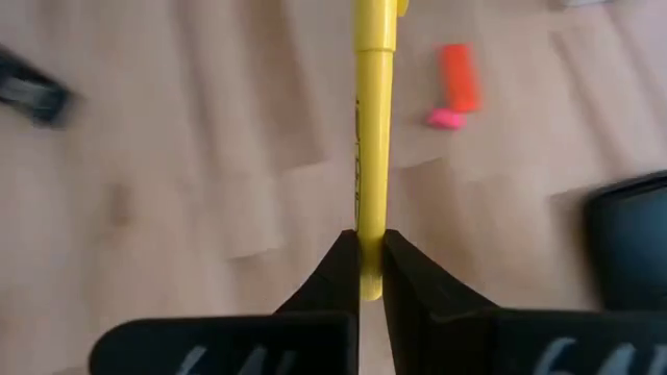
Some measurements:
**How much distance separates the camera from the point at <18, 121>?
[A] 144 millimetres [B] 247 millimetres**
[B]

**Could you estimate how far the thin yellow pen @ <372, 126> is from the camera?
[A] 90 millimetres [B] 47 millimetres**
[A]

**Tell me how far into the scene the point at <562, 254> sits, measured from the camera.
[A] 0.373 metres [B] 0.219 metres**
[B]

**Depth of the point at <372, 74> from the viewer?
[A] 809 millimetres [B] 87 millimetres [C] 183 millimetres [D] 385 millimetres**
[B]

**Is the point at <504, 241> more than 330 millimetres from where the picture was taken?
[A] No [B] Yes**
[A]

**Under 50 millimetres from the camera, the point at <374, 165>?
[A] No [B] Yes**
[A]

